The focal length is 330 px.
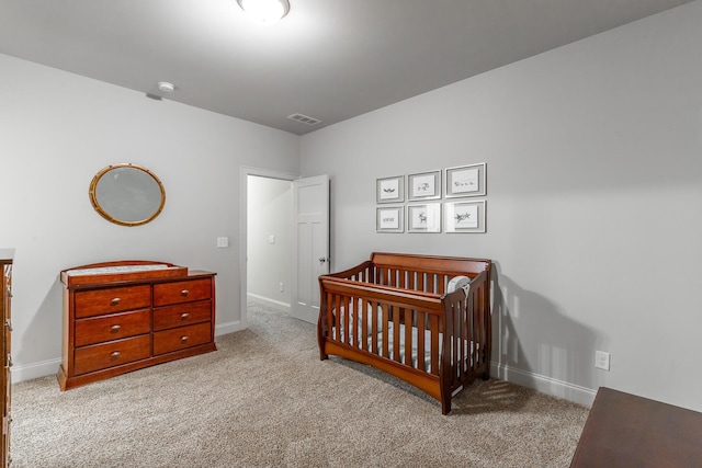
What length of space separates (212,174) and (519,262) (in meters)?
3.18

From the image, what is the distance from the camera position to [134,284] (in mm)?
2709

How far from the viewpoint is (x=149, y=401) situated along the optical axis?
89.1 inches

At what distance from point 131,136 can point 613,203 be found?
398 centimetres

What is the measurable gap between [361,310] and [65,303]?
7.58ft

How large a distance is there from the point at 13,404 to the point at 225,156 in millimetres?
2697

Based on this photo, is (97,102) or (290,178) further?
(290,178)

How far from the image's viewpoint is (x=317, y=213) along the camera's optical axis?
13.4 ft

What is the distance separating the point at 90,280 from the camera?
2.51 m

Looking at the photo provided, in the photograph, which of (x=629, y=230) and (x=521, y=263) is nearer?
(x=629, y=230)

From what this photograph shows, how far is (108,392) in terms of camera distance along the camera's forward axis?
93.6 inches

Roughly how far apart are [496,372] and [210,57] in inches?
131

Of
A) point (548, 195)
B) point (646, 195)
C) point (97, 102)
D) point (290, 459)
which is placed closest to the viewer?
point (290, 459)

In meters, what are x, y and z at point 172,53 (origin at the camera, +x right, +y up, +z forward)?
(-1.31, 1.33, 2.45)

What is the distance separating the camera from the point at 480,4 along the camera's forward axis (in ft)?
6.29

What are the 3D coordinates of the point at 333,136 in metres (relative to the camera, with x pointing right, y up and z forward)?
(-0.21, 1.20, 4.07)

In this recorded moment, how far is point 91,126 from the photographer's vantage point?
2914 mm

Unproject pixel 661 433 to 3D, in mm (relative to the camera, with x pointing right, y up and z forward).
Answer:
(950, -610, 1016)

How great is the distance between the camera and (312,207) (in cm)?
417

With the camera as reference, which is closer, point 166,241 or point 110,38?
point 110,38

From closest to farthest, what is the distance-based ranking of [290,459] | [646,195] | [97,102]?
[290,459] < [646,195] < [97,102]

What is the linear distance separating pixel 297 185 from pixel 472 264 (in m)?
2.50

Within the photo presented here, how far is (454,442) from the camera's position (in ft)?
6.08
